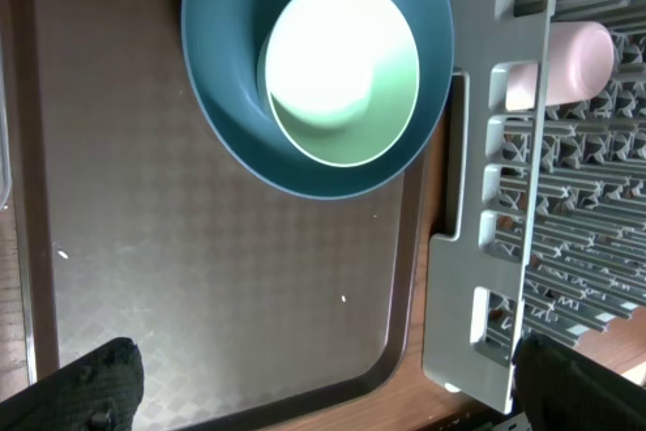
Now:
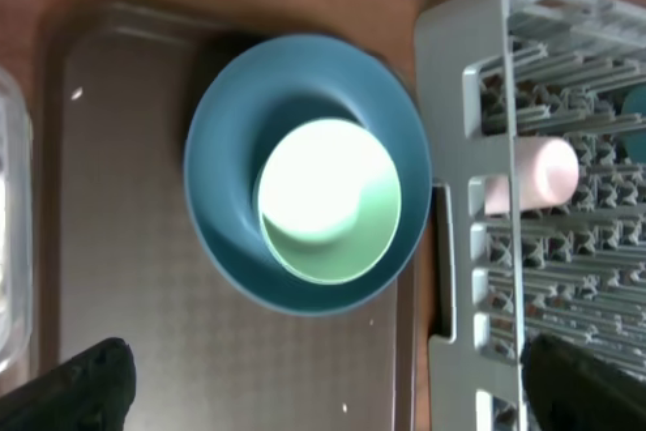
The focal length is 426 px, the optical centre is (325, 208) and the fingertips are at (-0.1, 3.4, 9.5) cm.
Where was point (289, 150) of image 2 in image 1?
[298, 14]
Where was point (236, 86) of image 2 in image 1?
out of view
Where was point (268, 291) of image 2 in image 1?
[274, 172]
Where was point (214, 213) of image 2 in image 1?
[215, 84]
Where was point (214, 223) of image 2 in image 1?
[216, 96]
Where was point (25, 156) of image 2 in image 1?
out of view
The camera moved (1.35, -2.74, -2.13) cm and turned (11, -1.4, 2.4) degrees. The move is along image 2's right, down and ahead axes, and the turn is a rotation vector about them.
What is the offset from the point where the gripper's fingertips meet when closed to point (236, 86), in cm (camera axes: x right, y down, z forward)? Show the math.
Same point in image 1: out of view, so can't triangulate
Depth ≈ 29.9 cm
Right of the camera = (x - centre x) × depth / focal length = (236 - 325) × 29.9 / 426 = -6.2 cm
Down from the camera = (y - centre y) × depth / focal length = (86 - 208) × 29.9 / 426 = -8.6 cm
Offset = (right, down, depth) - fingertips = (-6.2, -8.6, 29.9) - (-0.1, 3.4, 9.5) = (-6.1, -12.0, 20.4) cm
Between the fingers? no
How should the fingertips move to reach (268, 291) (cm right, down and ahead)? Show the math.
Same point in image 1: (274, 172)
Lens distortion: small
With the camera's turn undone = (274, 172) rotated by (-11, 1.4, -2.4) degrees = (285, 256)
Shift in y = 256 - 291 = -35 px
Pixels from centre = 256 - 208 = 48 px
Depth = (focal length × move down - pixels from centre × move ahead) / shift = (426 × (-2.74) - 48 × (-2.13)) / (-35) = (-1167.24 - (-102.24)) / (-35) = -1065 / (-35) = 30.4 cm
Right of the camera = (x - centre x) × depth / focal length = (268 - 325) × 30.4 / 426 = -4.1 cm
Down from the camera = (y - centre y) × depth / focal length = (291 - 208) × 30.4 / 426 = 5.9 cm
Offset = (right, down, depth) - fingertips = (-4.1, 5.9, 30.4) - (-0.1, 3.4, 9.5) = (-4.0, 2.5, 20.9) cm
Between the fingers? no
